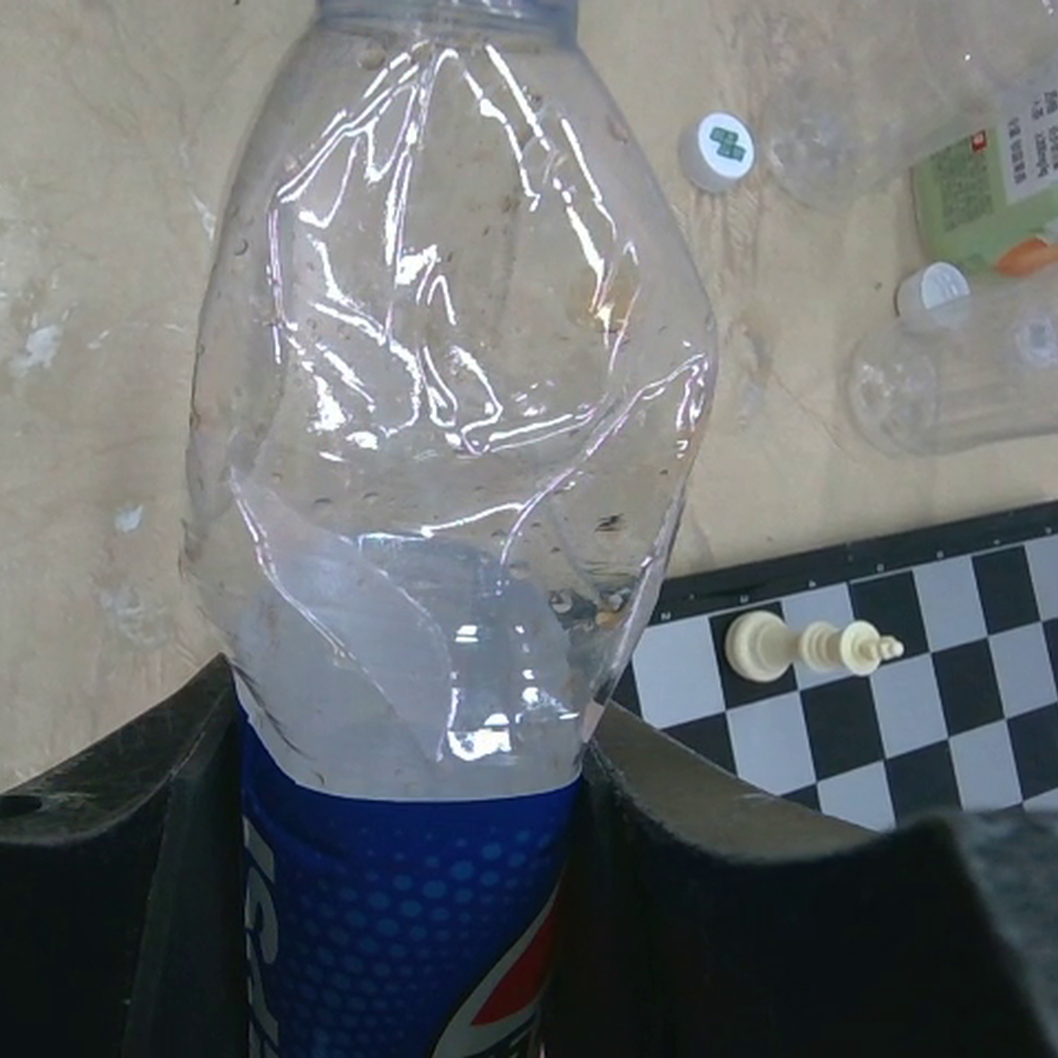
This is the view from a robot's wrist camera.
Q1. Which side of the cap near (717, 144) would I tap, right or left as seen in the image, to move it closer to the bottle near (457, 362)?
[A] left
[B] right
A1. B

Q2. To push the bottle near (457, 362) toward the cap near (717, 144), which side of the bottle near (457, 362) does my hand go on, right or left, from the camera's view?
[A] right
[B] left
A2. B

Q3. To make 'the cap near (717, 144) is ___ the camera than the bottle near (457, 362)' true, which would you put in the blank, farther from or closer to?
[A] closer to
[B] farther from
A3. B

